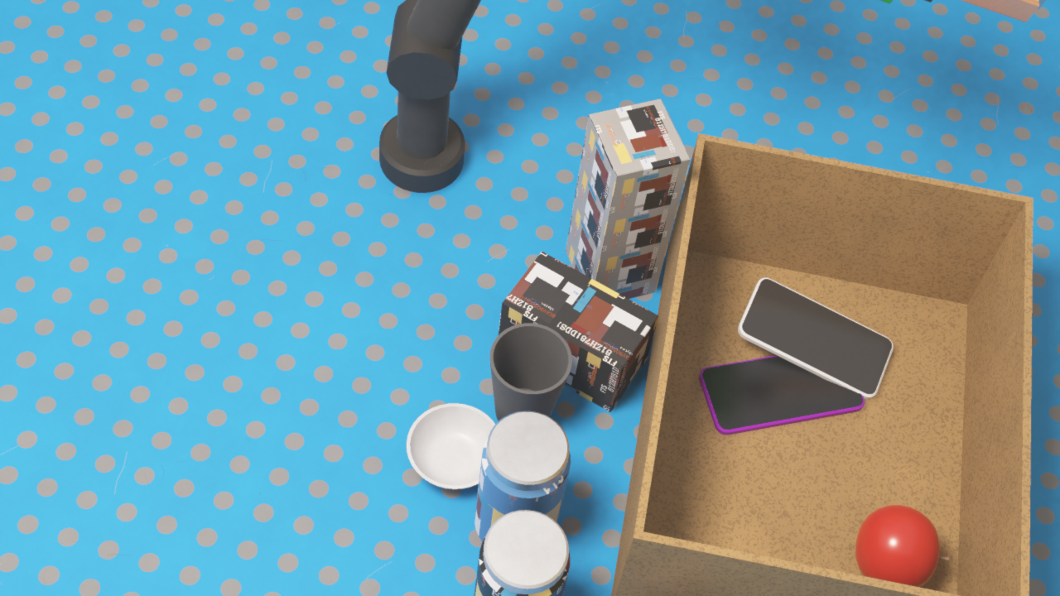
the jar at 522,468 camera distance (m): 1.26
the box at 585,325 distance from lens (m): 1.41
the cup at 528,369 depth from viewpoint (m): 1.44
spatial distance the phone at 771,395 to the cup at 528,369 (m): 0.23
